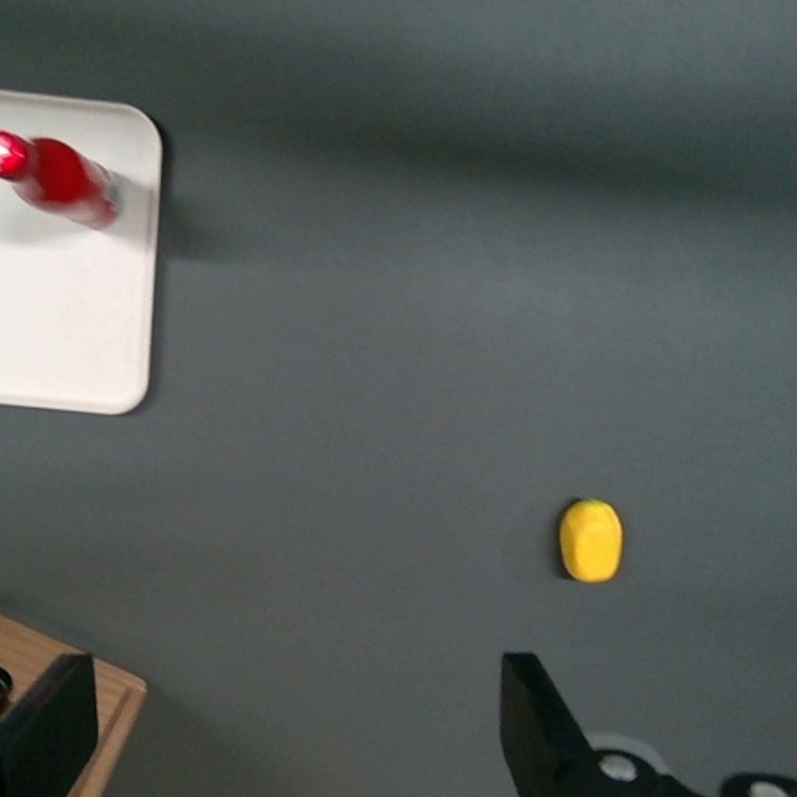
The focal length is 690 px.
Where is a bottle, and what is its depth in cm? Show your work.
Location: (49, 174)
Opposite edges: (31, 204), (67, 147)
Size in pixels = √((67 − 31)² + (204 − 147)²) = 67 px
True size ≈ 4.7 cm
Depth = focal length × true size ÷ size in pixels = 690 × 4.7 ÷ 67 = 48.4 cm
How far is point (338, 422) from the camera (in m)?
0.641
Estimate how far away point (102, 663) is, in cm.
67.0
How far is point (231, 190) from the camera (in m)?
0.601
